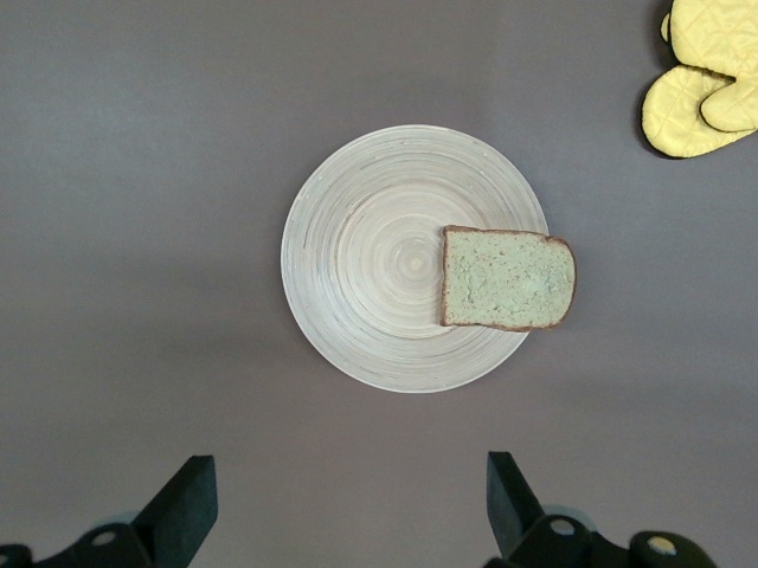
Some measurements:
Prompt: Tell me the horizontal and vertical moves to align the end effector with the bread at (509, 281). A rough figure will do.
Response: 15 cm to the right; 4 cm up

Prompt: The plate at (361, 243): nearer than 60 cm to the end effector's fingertips?
Response: yes

Prompt: What's the forward offset of the bread at (509, 281) from the fingertips along the tool axis? A rough figure will do.
Response: 34 cm

